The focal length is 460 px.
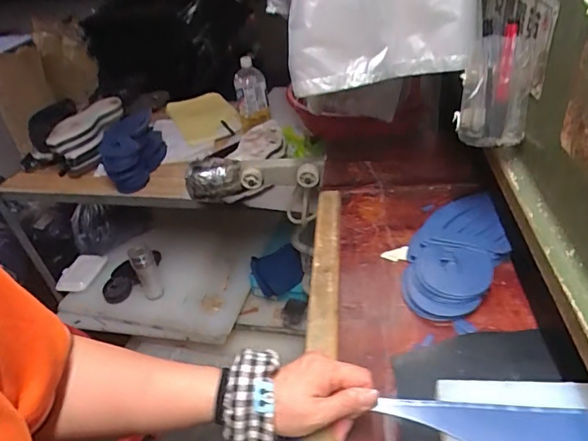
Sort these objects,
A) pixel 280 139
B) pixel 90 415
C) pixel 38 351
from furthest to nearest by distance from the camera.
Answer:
pixel 280 139 → pixel 90 415 → pixel 38 351

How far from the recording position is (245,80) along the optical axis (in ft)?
4.085

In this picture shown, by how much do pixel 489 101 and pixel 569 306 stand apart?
269 mm

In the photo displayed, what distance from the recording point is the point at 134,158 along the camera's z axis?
117.5 cm

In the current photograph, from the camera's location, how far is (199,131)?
1.507 m

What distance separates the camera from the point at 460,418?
38.5 cm

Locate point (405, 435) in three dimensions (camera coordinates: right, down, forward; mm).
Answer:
(102, 197, 421)

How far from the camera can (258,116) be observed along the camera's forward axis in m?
1.342

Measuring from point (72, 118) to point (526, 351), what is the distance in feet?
4.370

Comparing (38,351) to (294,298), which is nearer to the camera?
(38,351)

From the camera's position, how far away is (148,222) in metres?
1.647

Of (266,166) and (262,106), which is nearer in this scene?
(266,166)

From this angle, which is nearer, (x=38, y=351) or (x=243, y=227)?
(x=38, y=351)

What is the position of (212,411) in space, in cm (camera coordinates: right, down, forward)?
(-7.1, 16.6, 39.9)

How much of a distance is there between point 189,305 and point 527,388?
48.39 inches

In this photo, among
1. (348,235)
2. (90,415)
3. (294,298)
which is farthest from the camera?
(294,298)

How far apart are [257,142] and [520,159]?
0.705 meters

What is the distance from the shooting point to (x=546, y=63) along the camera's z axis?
1.661 ft

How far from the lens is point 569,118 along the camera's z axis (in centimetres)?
44.5

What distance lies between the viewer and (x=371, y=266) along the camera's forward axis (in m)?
0.612

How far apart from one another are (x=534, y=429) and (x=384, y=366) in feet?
0.503

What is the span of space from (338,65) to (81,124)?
99.7 centimetres

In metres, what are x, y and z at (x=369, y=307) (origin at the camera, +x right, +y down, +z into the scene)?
(0.091, 0.105, 0.554)
